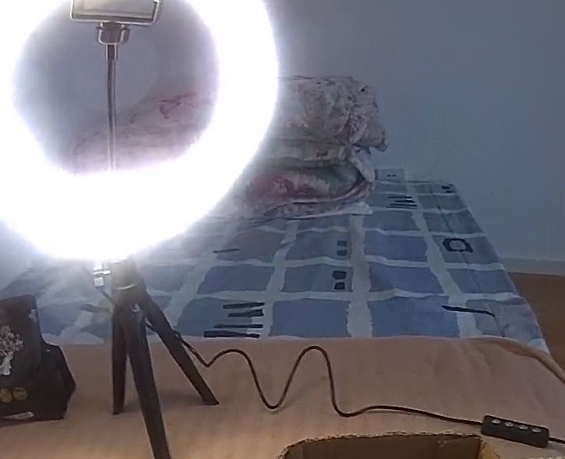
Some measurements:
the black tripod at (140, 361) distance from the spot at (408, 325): 39.3 cm
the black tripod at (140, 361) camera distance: 46.5 cm
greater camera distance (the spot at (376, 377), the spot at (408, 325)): the spot at (408, 325)
